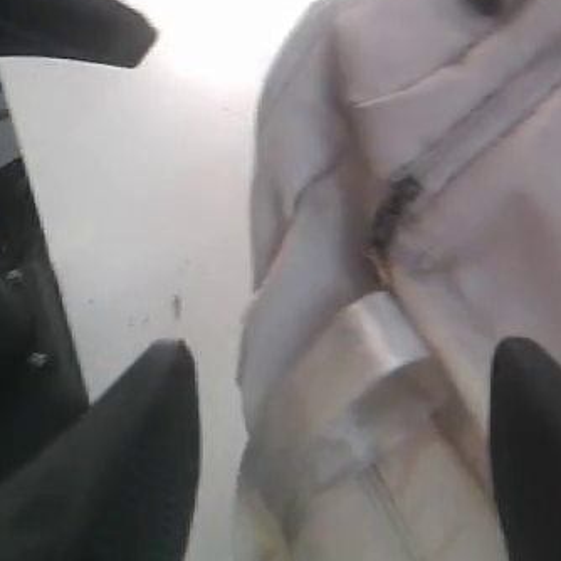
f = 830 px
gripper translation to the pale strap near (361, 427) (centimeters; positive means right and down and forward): [1.0, 11.8, 15.3]
